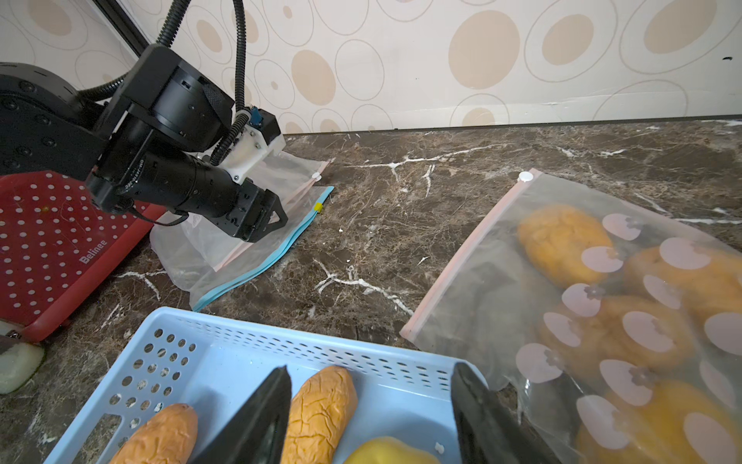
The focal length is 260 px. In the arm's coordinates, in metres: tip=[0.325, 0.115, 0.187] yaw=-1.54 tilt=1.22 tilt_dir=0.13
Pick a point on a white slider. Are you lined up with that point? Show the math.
White slider: at (525, 176)
Where the gripper would land if it went straight down: (425, 439)
Gap right in the image ≈ 0.158 m
Gap up in the image ≈ 0.236 m
Image right, in the arm's axes = (cos(yaw), sin(yaw)) = (cos(-1.54), sin(-1.54)) = (0.031, -1.000)
Image up, in the arm's axes = (-sin(yaw), cos(yaw)) = (1.000, 0.031)
Move = gap right × image right + gap up × image up = 0.158 × (0.031, -1.000) + 0.236 × (1.000, 0.031) = (0.241, -0.151) m
Target = tip + move = (0.325, 0.115) + (0.241, -0.151) = (0.566, -0.036) m
Distance to move = √(0.241² + (-0.151)²) = 0.284 m
Lined up (within 0.02 m)? 0.284 ≥ 0.02, so no
